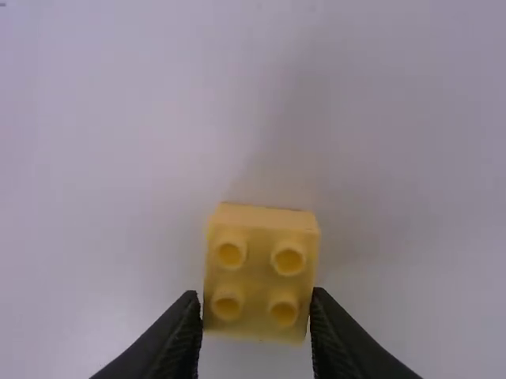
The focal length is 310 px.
1. which way in the cam pic up or down so the jaws face the yellow block at pixel (263,272)
a: up b: down
a: up
2. From where this photo was taken, how far away is the yellow block at pixel (263,272)?
a: 0.425 m b: 0.086 m c: 0.250 m d: 0.147 m
b: 0.086 m
3. How far sideways must you move the gripper to be aligned with the yellow block at pixel (263,272) (meters)?
0.002 m to the right
